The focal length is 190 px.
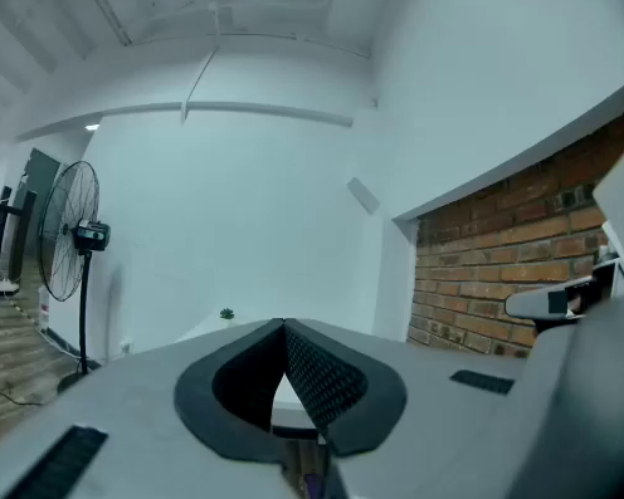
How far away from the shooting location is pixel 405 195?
0.87 metres

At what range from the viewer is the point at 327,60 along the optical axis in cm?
114.8

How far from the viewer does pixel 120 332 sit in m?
0.79

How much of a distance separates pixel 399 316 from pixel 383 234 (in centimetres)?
42.4

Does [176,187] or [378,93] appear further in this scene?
[378,93]

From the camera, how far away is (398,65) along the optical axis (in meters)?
0.85

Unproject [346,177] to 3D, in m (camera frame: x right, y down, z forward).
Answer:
(0.223, -0.438, 1.129)

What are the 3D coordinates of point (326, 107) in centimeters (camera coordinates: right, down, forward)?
(13.0, -95.6, 109.2)

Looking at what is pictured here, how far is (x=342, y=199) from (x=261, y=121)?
760 millimetres

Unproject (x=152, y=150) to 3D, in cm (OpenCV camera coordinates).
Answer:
(-107.9, -67.3, 91.4)

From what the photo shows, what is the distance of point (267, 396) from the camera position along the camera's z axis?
8.3 cm

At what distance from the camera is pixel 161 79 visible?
0.89 metres

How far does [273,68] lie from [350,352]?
1.75 meters

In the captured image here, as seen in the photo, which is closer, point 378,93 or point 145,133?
point 145,133

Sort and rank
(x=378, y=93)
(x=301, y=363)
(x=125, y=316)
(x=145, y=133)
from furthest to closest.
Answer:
(x=378, y=93), (x=145, y=133), (x=125, y=316), (x=301, y=363)

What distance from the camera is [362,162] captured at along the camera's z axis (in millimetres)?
995

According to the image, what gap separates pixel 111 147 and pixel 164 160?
0.61 metres

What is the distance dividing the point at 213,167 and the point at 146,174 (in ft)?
1.62

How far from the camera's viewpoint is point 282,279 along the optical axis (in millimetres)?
1006

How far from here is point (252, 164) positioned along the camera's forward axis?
3.381 ft

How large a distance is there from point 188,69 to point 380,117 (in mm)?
1580

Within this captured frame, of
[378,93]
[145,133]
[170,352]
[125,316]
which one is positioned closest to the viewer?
[170,352]

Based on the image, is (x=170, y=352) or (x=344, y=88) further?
(x=344, y=88)
